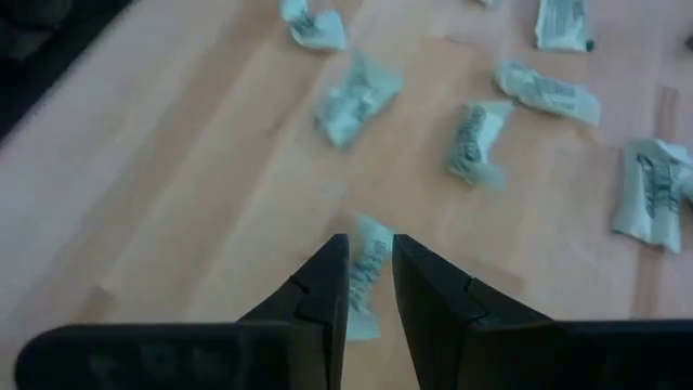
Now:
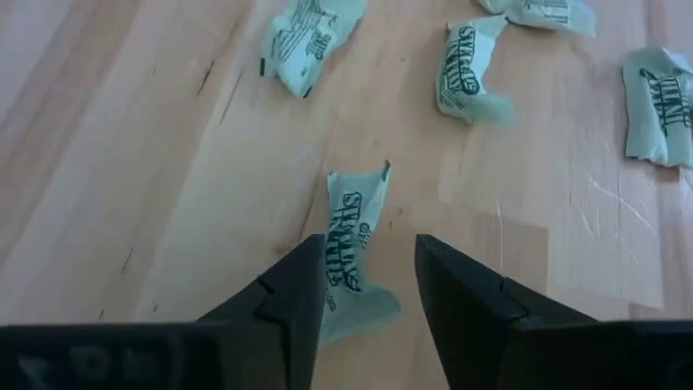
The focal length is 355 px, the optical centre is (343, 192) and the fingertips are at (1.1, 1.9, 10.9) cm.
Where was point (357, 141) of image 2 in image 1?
[377, 188]
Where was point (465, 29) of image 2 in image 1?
[477, 109]
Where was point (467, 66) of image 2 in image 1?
[474, 139]
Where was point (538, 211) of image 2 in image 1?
[519, 265]
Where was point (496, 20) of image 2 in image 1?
[506, 103]
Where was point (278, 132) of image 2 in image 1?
[320, 173]
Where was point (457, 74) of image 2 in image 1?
[465, 144]
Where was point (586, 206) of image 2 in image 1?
[566, 267]
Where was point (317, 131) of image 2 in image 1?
[347, 177]
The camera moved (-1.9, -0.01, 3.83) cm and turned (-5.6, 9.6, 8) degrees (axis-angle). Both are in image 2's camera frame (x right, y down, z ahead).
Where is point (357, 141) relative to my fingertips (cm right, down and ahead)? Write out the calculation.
Same point in image 1: (377, 188)
Lens distortion: small
With the camera's turn undone = (377, 188) rotated by (5.6, -9.6, -8) degrees = (314, 153)
Parallax in x = 314 - 357 = -43 px
Pixels from centre = 314 - 343 = -29 px
Depth = (focal length * move right - pixels from centre * move ahead) / parallax = (355 * (-1.9) - (-29) * 3.83) / (-43) = (-674.5 - (-111.07)) / (-43) = -563.43 / (-43) = 13.1 cm
Right of the camera = (x - centre x) * depth / focal length = (357 - 343) * 13.1 / 355 = 0.5 cm
Down from the camera = (y - centre y) * depth / focal length = (141 - 192) * 13.1 / 355 = -1.9 cm
Offset = (right, down, depth) - fingertips = (0.5, -1.9, 13.1) - (1.1, 1.9, 10.9) = (-0.6, -3.8, 2.2) cm
If I closed now, would that point be between the fingertips? no
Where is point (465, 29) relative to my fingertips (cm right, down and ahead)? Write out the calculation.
Same point in image 1: (477, 109)
Lens distortion: small
With the camera's turn undone = (477, 109) rotated by (5.6, -9.6, -8) degrees = (401, 62)
Parallax in x = 401 - 465 = -64 px
Pixels from centre = 401 - 343 = 58 px
Depth = (focal length * move right - pixels from centre * move ahead) / parallax = (355 * (-1.9) - 58 * 3.83) / (-64) = (-674.5 - 222.14) / (-64) = -896.64 / (-64) = 14.0 cm
Right of the camera = (x - centre x) * depth / focal length = (465 - 343) * 14.0 / 355 = 4.8 cm
Down from the camera = (y - centre y) * depth / focal length = (29 - 192) * 14.0 / 355 = -6.4 cm
Offset = (right, down, depth) - fingertips = (4.8, -6.4, 14.0) - (1.1, 1.9, 10.9) = (3.7, -8.3, 3.1) cm
If I closed now, would that point be between the fingertips? no
